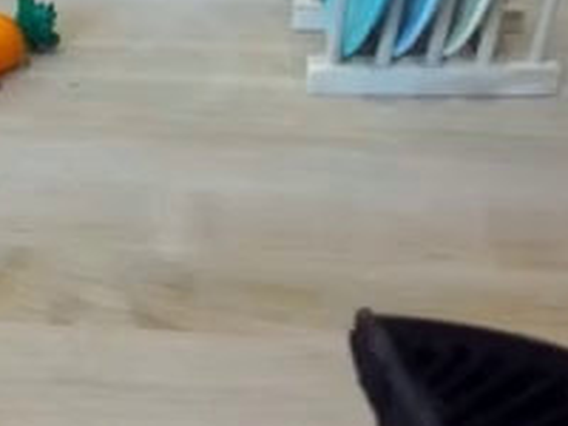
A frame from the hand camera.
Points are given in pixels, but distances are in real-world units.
Going straight from the point at (472, 186) to the point at (421, 268) covers 68 mm.
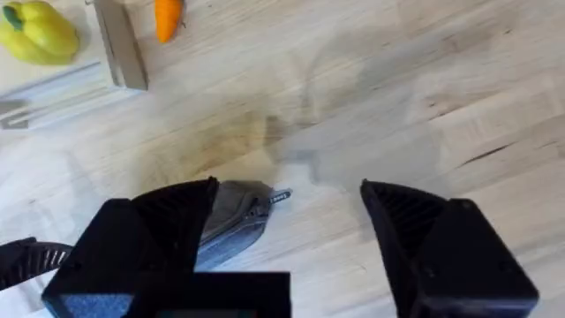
Going straight from the point at (403, 89) to the point at (312, 113) covers 102 mm.
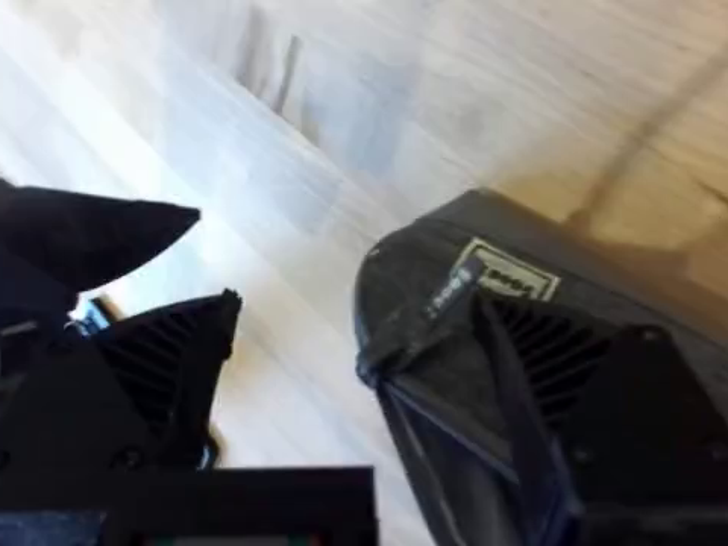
Going straight from the point at (555, 141) to the point at (599, 361) covers 121 mm.
